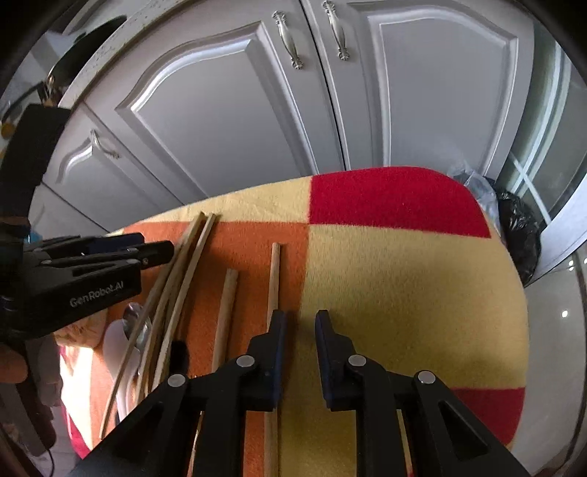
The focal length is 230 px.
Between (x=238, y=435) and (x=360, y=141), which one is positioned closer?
(x=238, y=435)

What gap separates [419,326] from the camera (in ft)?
0.35

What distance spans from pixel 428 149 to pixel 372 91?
190 millimetres

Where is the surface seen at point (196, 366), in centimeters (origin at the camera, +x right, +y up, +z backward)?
(-7.0, -7.5, -13.6)

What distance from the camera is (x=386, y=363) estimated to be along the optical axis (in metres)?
0.10

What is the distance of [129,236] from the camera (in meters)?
0.16

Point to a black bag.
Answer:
(521,235)

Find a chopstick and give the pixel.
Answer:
(273,279)

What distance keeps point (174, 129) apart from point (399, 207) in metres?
0.44

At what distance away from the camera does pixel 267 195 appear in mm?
177

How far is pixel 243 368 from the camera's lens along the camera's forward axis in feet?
0.24

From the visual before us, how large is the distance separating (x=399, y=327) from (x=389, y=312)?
0.01 m

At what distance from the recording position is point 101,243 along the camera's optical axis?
0.427 feet

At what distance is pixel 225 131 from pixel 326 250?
1.199 ft

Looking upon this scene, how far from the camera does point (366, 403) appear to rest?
2.18 inches

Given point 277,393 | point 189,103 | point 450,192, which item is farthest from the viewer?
point 189,103

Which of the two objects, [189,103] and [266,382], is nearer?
[266,382]

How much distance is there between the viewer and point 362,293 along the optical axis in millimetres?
125

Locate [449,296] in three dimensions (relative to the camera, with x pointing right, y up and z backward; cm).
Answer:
(8.8, -2.1, -10.7)
